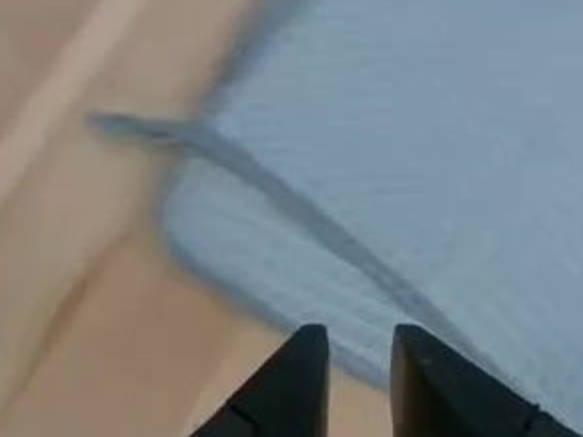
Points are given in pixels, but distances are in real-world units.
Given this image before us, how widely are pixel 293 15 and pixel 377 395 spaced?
0.128 m

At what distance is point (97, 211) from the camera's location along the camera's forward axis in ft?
0.670

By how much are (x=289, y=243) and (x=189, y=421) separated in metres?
0.065

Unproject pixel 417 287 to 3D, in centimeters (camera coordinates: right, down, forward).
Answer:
(4.2, 2.3, 21.4)

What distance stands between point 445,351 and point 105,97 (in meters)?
0.152

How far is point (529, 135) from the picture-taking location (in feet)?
0.724

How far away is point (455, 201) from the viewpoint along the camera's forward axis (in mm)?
217

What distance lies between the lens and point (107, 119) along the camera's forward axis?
20.6cm

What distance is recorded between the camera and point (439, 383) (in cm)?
7.9

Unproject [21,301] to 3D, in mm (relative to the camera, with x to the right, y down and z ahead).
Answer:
(-84, 26, 201)

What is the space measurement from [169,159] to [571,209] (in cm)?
13.7

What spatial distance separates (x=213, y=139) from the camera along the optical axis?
0.209 m

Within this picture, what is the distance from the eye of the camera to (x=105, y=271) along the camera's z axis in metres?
0.204

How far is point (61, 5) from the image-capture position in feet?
0.673

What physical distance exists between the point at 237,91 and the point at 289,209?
0.041 meters

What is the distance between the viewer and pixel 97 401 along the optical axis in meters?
0.202

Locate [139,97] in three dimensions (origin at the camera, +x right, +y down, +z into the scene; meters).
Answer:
(-0.048, -0.038, 0.207)
